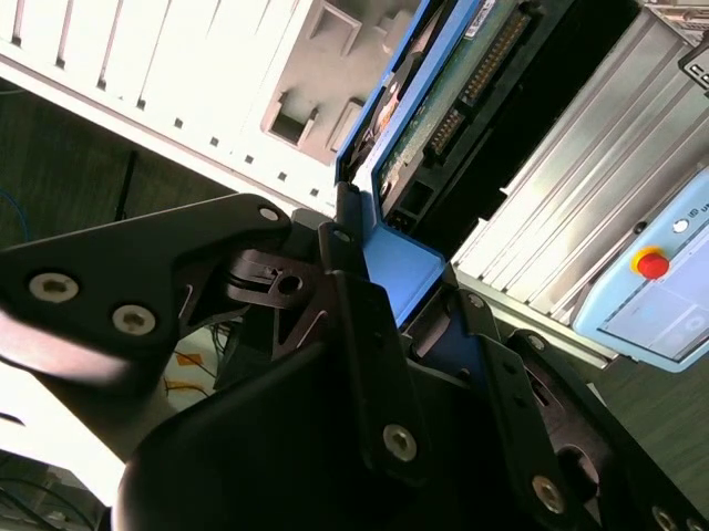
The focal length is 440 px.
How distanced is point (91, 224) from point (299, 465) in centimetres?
159.1

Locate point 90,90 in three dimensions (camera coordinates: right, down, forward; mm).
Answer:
(-265, -174, 437)

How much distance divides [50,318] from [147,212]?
1.46 metres

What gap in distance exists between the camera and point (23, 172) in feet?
4.32

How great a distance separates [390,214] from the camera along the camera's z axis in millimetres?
139

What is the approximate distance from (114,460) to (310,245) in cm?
6.9

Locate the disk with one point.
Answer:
(465, 100)

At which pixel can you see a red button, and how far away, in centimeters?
[655, 266], 48.0 centimeters

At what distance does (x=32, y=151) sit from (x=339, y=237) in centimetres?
153.3

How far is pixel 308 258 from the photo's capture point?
0.12 meters

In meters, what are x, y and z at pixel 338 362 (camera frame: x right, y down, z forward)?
(-0.003, 0.018, 0.080)

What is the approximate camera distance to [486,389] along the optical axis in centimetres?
9.2

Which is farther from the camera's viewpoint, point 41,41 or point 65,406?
point 41,41

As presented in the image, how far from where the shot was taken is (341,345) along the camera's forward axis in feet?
0.27

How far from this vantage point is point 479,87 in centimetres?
12.5

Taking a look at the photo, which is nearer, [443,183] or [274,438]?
[274,438]

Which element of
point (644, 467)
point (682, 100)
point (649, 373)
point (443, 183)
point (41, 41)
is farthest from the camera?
point (649, 373)

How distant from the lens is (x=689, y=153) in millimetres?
477

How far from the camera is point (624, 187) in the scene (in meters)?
0.50
